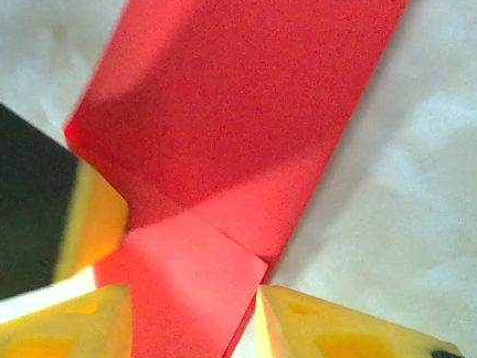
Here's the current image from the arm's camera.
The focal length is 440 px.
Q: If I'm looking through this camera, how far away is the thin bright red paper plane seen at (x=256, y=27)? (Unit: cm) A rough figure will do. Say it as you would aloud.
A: Fifteen centimetres.
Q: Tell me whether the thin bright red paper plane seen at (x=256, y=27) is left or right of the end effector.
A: Right.
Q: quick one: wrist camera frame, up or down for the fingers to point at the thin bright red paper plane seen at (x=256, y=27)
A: Up.
